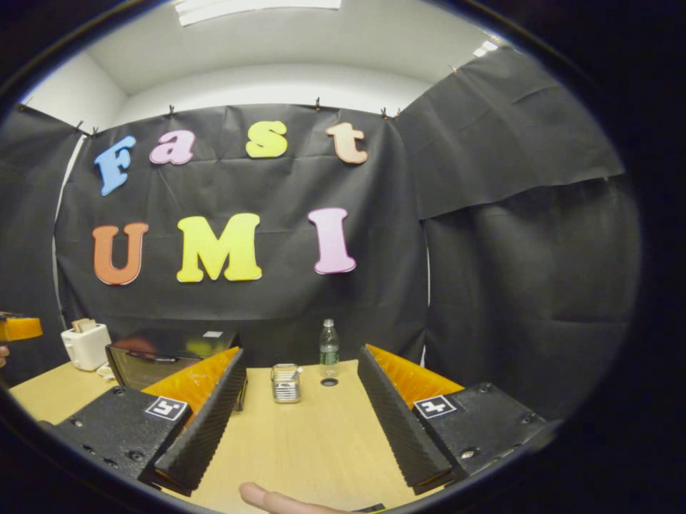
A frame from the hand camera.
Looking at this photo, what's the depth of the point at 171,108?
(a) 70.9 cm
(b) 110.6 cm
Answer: (a)
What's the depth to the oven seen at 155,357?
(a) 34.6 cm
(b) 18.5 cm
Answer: (a)
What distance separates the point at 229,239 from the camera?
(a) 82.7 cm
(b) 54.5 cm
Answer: (a)
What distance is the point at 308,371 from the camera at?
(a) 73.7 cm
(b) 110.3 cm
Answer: (a)
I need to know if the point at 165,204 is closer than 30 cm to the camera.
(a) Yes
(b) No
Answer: (b)
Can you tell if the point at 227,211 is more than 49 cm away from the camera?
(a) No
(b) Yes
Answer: (b)
